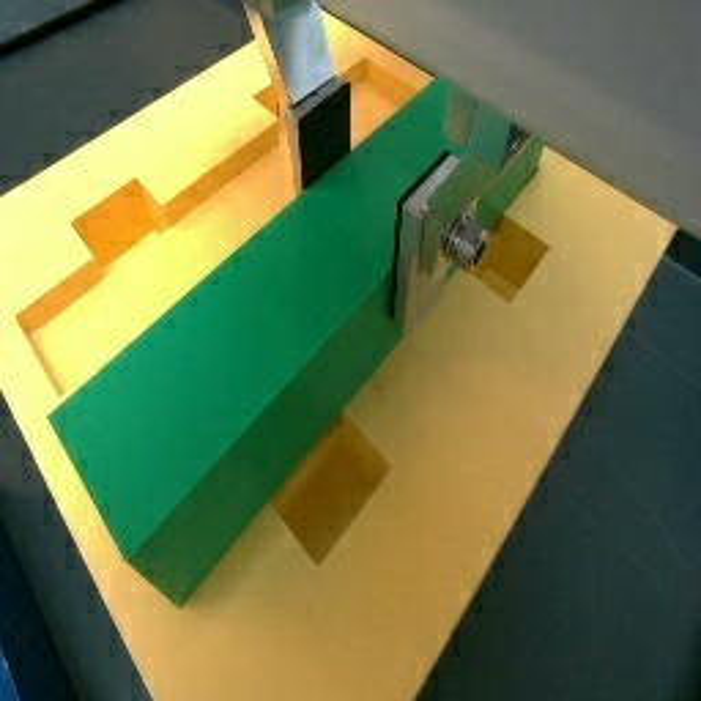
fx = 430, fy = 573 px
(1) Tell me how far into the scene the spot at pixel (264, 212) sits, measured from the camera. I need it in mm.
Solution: 203mm.
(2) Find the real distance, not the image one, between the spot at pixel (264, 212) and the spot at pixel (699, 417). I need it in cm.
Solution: 22.1cm.
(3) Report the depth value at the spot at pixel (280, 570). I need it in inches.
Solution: 4.8in.
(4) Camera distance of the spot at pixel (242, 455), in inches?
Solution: 4.0in.
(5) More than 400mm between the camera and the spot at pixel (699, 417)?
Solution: No.
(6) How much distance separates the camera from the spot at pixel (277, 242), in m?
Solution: 0.126m.
